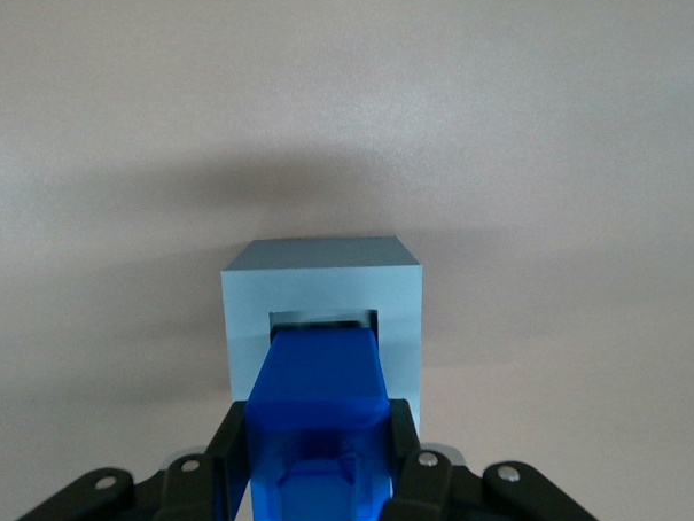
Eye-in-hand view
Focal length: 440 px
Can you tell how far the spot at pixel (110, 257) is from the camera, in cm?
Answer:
27.4 cm
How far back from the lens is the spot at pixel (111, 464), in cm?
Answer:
30.3 cm
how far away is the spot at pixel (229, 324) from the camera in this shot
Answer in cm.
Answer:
20.2 cm
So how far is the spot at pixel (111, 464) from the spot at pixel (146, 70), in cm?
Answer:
25.9 cm
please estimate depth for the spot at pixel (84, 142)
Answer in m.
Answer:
0.259 m
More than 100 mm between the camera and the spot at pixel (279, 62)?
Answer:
Yes
